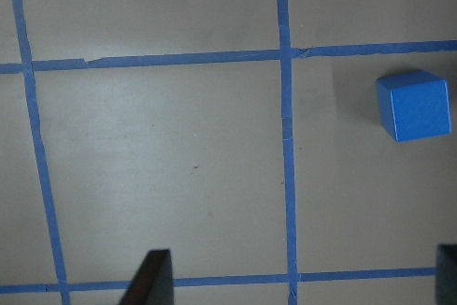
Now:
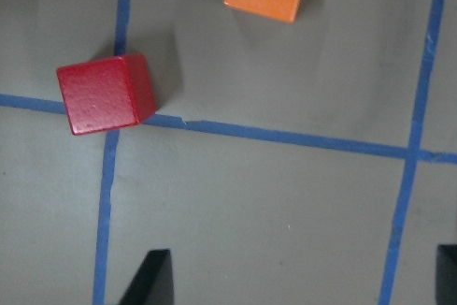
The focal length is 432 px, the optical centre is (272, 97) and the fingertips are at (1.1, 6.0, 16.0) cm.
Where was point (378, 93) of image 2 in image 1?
[244, 6]
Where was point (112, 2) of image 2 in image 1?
out of view
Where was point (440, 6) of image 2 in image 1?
out of view
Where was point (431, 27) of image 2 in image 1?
out of view
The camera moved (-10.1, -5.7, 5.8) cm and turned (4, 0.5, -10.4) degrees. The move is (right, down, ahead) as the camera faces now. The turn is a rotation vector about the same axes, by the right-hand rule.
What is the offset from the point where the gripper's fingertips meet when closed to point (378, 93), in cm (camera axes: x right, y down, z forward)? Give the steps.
In image 1: (244, 6)
Lens distortion: small
Without the rotation = (244, 6) rotated by (-4, -0.5, 10.4) degrees = (255, 33)
Disparity in x = 255 − 378 = -123 px
Pixels from centre = 255 − 272 = -17 px
Depth = (focal length × move right − pixels from centre × move ahead) ÷ disparity = (432 × (-10.1) − (-17) × 5.8) ÷ (-123) = (-4363.2 − (-98.6)) ÷ (-123) = -4264.6 ÷ (-123) = 34.7 cm
Right of the camera = (x − centre x) × depth ÷ focal length = (378 − 272) × 34.7 ÷ 432 = 8.5 cm
Down from the camera = (y − centre y) × depth ÷ focal length = (93 − 97) × 34.7 ÷ 432 = -0.3 cm
Offset = (right, down, depth) − fingertips = (8.5, -0.3, 34.7) − (1.1, 6.0, 16.0) = (7.4, -6.3, 18.7) cm
Between the fingers? no
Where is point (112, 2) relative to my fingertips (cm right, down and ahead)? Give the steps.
In image 1: out of view, so can't triangulate
Depth ≈ 33.7 cm
Right of the camera = (x − centre x) × depth ÷ focal length = (112 − 272) × 33.7 ÷ 432 = -12.5 cm
Down from the camera = (y − centre y) × depth ÷ focal length = (2 − 97) × 33.7 ÷ 432 = -7.4 cm
Offset = (right, down, depth) − fingertips = (-12.5, -7.4, 33.7) − (1.1, 6.0, 16.0) = (-13.6, -13.4, 17.7) cm
Between the fingers? no
